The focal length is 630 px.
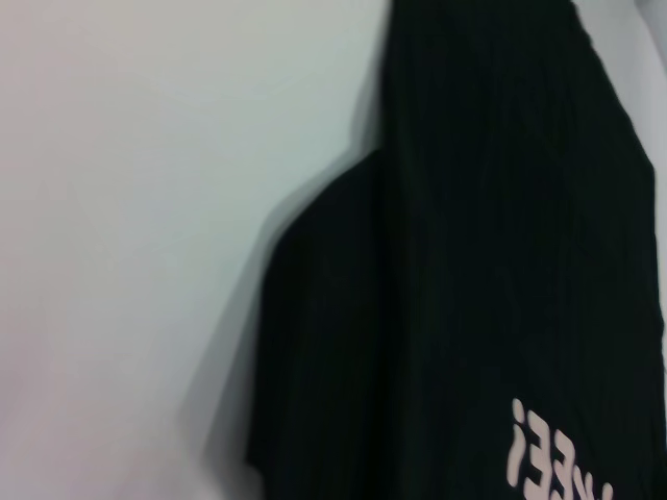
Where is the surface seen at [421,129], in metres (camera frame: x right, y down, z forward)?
(0.053, -0.069, 0.354)

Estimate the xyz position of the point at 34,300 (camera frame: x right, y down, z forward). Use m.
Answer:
(-0.076, 0.012, 0.167)

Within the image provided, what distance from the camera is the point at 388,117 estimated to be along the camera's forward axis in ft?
1.077

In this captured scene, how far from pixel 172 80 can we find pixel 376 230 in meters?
0.122

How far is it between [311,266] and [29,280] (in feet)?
0.372

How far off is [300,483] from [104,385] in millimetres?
86

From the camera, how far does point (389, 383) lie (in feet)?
0.901

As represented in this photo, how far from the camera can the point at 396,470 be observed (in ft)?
0.845

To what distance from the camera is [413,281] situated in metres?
0.298

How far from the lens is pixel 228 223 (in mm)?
226

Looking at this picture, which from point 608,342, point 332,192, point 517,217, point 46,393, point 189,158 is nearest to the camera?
point 46,393

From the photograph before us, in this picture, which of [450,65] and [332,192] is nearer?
[332,192]

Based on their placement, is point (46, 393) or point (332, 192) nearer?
point (46, 393)

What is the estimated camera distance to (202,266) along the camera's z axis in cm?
21.3

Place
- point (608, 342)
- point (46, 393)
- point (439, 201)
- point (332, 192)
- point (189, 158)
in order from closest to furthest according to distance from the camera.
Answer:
point (46, 393) → point (189, 158) → point (332, 192) → point (439, 201) → point (608, 342)

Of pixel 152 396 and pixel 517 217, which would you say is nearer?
pixel 152 396

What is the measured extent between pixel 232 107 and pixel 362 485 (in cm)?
15.5

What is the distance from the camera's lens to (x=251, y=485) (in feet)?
0.695

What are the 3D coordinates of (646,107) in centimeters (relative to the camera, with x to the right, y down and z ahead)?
(43.8, -20.0, 87.7)

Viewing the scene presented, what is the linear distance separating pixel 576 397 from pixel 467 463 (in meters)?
0.174

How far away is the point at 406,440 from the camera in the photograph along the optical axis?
266mm

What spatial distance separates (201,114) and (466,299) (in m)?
0.193

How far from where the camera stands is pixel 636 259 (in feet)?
2.109
